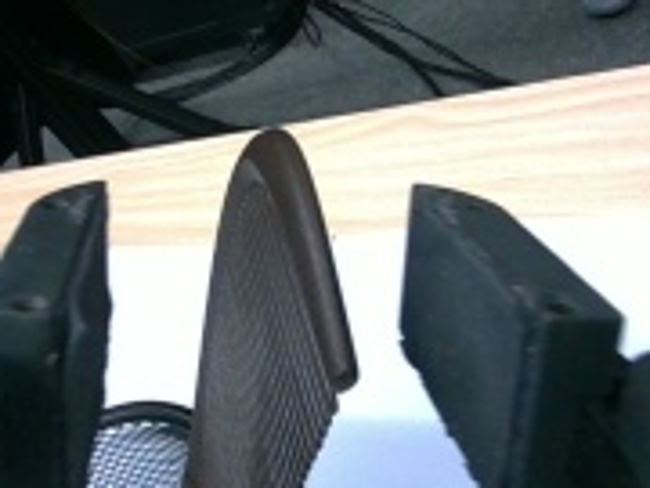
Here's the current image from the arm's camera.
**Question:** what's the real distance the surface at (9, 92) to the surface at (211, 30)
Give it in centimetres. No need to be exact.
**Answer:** I'd say 45 centimetres.

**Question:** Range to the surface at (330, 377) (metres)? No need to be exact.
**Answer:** That's 0.07 metres.

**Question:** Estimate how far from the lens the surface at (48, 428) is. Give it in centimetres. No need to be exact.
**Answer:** Roughly 7 centimetres.

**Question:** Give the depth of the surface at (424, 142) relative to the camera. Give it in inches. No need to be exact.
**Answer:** Its depth is about 15 inches.

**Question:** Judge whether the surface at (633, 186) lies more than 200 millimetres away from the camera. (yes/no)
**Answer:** yes

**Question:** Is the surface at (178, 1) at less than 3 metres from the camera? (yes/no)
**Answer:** yes

